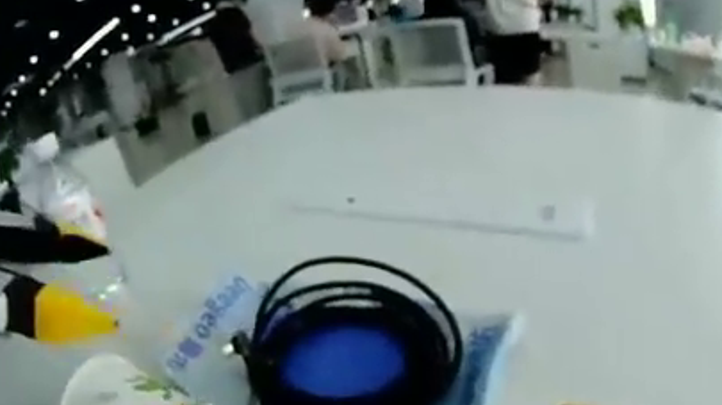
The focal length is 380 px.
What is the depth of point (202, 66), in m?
3.53
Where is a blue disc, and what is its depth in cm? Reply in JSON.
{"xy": [336, 363], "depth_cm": 20.1}
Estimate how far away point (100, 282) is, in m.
0.35
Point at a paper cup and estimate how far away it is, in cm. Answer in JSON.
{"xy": [109, 389], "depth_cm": 13.7}
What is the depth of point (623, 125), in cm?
48.4
